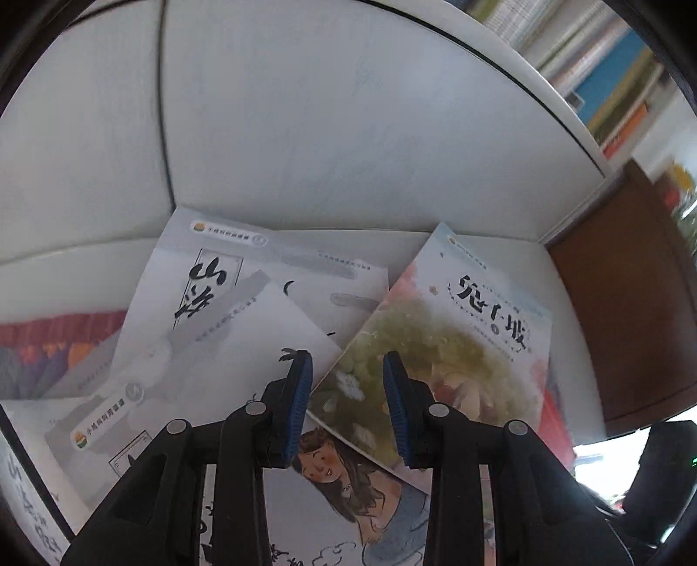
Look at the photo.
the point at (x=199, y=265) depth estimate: 6.1 inches.
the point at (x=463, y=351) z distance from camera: 7.1 inches.
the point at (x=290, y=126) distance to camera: 5.3 inches.
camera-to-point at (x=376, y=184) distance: 7.8 inches.
